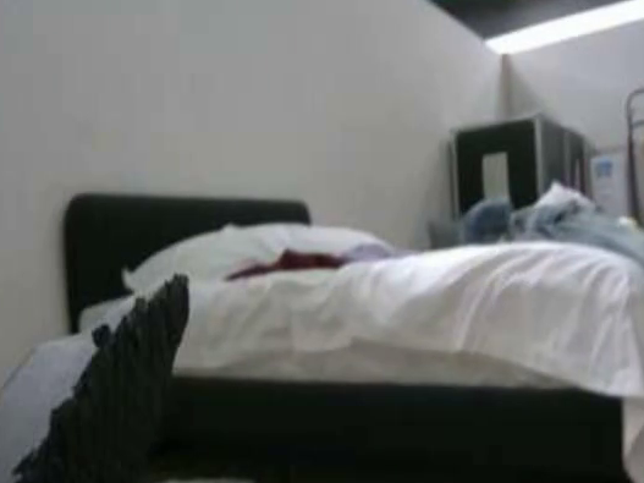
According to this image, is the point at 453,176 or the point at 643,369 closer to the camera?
the point at 643,369

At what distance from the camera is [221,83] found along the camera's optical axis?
293.5cm

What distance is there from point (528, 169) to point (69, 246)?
3553 mm

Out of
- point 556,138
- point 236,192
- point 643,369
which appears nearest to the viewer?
point 643,369

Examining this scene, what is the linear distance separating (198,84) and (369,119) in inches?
57.37

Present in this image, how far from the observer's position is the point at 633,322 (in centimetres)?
111.8

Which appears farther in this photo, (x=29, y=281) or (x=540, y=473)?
(x=29, y=281)

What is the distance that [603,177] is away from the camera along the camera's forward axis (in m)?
5.20

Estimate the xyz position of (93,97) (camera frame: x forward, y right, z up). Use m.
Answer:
(2.392, -0.857, 0.406)

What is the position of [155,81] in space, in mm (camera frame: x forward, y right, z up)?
(2628, -688, 501)

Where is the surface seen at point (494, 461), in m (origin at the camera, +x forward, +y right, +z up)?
(1.334, 0.406, -0.387)

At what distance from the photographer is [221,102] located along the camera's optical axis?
292.5 cm

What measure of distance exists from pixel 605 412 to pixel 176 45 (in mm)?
2180

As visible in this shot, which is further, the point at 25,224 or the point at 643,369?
the point at 25,224

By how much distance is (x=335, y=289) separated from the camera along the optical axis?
1.57 m

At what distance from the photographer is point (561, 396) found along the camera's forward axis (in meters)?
1.22

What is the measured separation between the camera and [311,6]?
3.55 meters

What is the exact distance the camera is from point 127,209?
94.47 inches

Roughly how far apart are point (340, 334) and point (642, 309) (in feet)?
2.38

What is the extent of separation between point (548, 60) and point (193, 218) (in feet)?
14.05

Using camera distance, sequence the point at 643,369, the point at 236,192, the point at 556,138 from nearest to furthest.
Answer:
1. the point at 643,369
2. the point at 236,192
3. the point at 556,138

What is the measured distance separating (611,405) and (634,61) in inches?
183.68

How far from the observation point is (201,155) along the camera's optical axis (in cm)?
279.6
